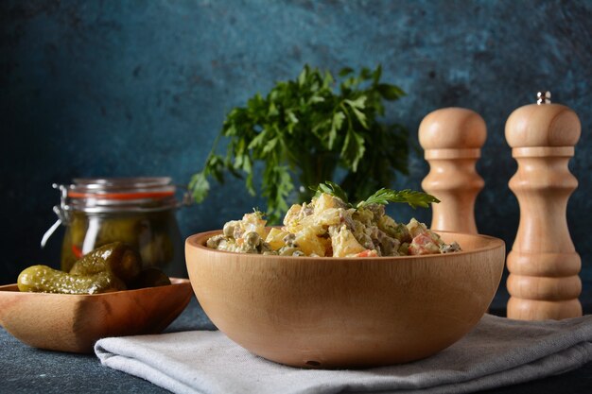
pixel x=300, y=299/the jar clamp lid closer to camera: pixel x=300, y=299
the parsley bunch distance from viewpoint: 1156 mm
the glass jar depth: 1114 mm
